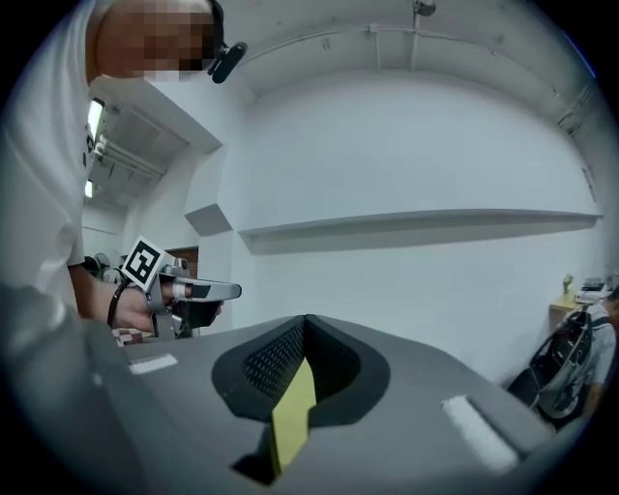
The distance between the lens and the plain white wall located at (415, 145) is 61.9 cm.
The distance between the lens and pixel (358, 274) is 77.8 cm.
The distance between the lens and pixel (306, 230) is 91.0 cm.
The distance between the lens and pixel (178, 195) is 137.6 cm.
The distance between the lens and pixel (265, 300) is 93.7 cm.
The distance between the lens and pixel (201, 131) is 71.0 cm.
